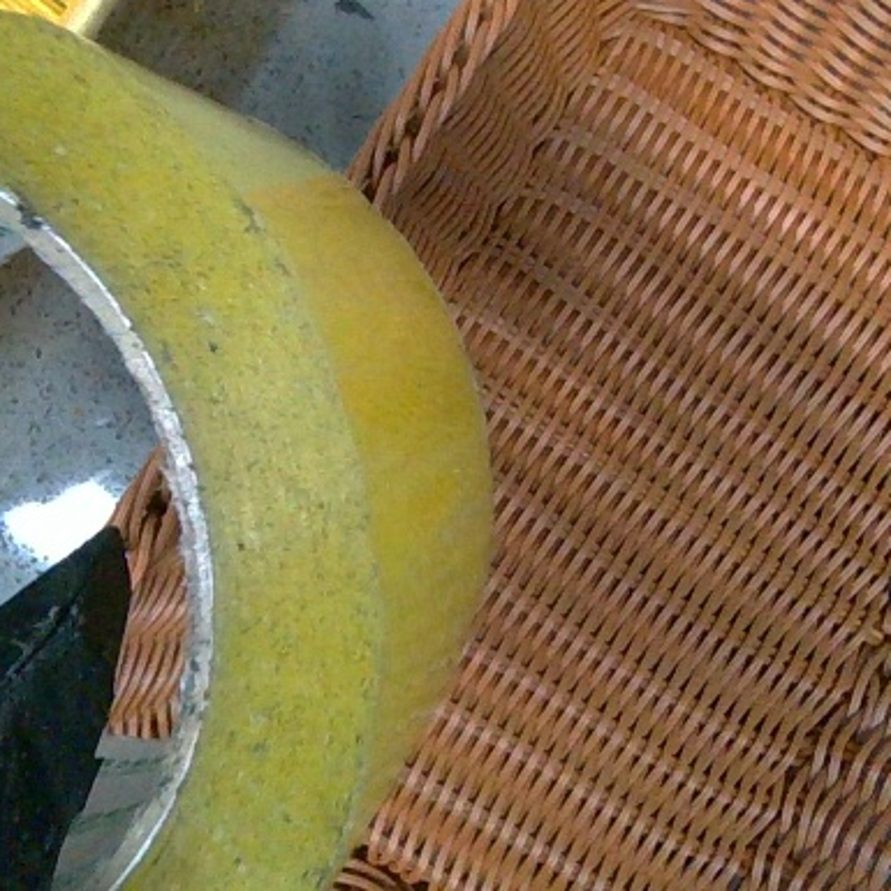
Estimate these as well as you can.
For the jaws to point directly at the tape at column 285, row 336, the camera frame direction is up.
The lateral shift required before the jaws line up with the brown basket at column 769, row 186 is 0.103 metres to the right.
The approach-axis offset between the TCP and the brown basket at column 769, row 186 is 0.204 metres.
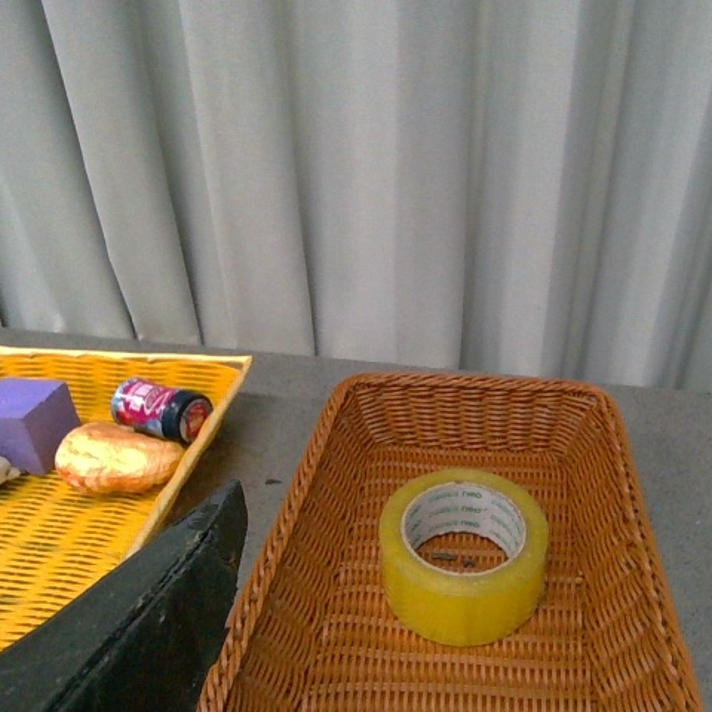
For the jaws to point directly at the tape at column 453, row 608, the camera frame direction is down.
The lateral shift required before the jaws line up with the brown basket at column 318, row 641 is 0.078 metres to the left.
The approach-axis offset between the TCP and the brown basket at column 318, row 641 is 0.153 metres.
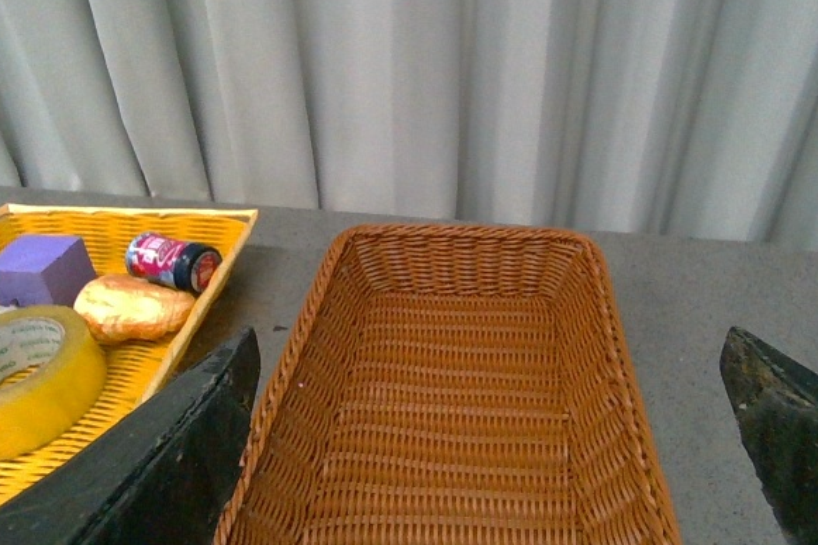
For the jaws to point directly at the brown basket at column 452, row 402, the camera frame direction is down.
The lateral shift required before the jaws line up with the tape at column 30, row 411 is 0.289 metres to the left.
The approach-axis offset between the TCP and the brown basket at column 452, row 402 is 0.221 metres.
